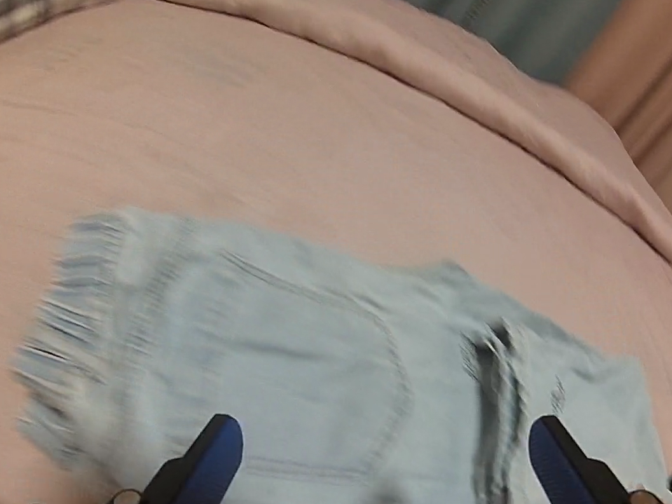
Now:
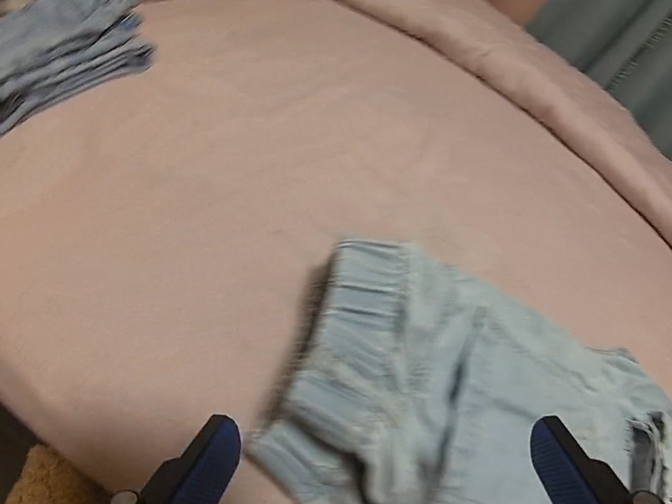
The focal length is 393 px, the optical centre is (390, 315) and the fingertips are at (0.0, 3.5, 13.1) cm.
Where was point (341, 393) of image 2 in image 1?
[42, 357]
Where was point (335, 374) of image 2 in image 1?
[38, 341]
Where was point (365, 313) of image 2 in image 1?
[75, 282]
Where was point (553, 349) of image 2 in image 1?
[330, 277]
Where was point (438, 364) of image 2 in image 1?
[169, 317]
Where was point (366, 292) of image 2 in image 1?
[78, 263]
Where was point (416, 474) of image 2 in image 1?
[143, 430]
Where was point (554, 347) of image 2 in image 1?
[331, 275]
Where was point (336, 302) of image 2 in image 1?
[49, 279]
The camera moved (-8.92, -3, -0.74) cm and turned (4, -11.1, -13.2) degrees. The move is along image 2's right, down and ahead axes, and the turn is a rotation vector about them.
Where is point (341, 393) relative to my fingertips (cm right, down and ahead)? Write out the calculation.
Match in image 1: (42, 357)
Lens distortion: too large to triangulate
Depth ≈ 14.1 cm
Right of the camera = (x − centre x) × depth / focal length = (341 − 390) × 14.1 / 393 = -1.8 cm
Down from the camera = (y − centre y) × depth / focal length = (393 − 315) × 14.1 / 393 = 2.8 cm
From the fingertips = (right, down, depth) − fingertips = (-1.8, 2.8, 14.1) − (0.0, 3.5, 13.1) = (-1.8, -0.7, 1.0) cm
Between the fingers? maybe
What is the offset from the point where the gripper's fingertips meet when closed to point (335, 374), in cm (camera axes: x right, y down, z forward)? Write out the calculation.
Match in image 1: (38, 341)
Lens distortion: too large to triangulate
Depth ≈ 14.2 cm
Right of the camera = (x − centre x) × depth / focal length = (335 − 390) × 14.2 / 393 = -2.0 cm
Down from the camera = (y − centre y) × depth / focal length = (374 − 315) × 14.2 / 393 = 2.1 cm
From the fingertips = (right, down, depth) − fingertips = (-2.0, 2.1, 14.2) − (0.0, 3.5, 13.1) = (-2.0, -1.4, 1.1) cm
Between the fingers? maybe
